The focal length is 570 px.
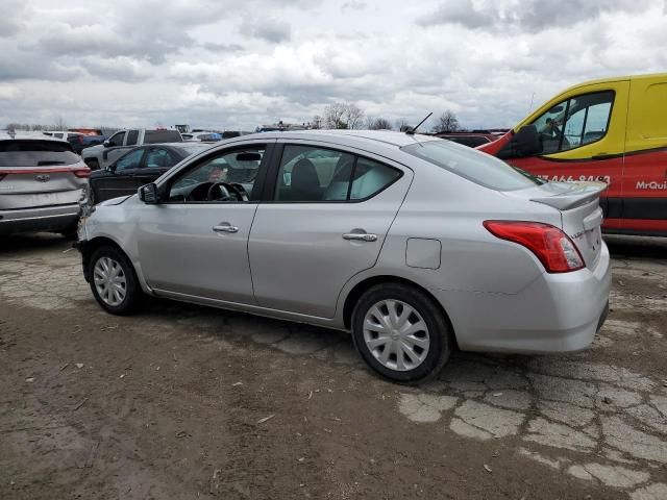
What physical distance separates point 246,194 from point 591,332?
248cm

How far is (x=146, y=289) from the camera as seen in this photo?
4746 mm

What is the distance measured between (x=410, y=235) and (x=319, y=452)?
1.30 meters

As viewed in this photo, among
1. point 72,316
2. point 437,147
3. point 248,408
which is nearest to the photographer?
point 248,408

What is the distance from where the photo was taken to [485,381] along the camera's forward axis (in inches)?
142

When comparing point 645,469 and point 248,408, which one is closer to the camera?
point 645,469

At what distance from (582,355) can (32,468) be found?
344cm

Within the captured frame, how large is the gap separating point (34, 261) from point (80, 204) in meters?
0.97

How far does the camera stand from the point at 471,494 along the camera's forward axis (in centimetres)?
250

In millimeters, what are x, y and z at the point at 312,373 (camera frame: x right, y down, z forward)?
(-143, 827, 3785)

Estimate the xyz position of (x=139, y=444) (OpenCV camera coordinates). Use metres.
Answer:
(-1.02, 1.02, 2.96)

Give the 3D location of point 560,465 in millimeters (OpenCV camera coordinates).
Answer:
(1080, 1025, 2693)

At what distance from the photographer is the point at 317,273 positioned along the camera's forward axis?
370 cm

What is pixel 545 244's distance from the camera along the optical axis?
2.98 meters

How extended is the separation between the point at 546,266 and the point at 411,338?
2.97 ft

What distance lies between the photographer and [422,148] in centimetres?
377

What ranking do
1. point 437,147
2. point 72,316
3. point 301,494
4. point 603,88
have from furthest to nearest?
1. point 603,88
2. point 72,316
3. point 437,147
4. point 301,494

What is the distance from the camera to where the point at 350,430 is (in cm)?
304

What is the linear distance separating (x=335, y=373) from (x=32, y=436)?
1.79 m

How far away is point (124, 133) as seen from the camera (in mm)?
20297

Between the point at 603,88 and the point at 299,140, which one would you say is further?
the point at 603,88

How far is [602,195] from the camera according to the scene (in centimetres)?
652

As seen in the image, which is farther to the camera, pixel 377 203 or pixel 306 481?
pixel 377 203
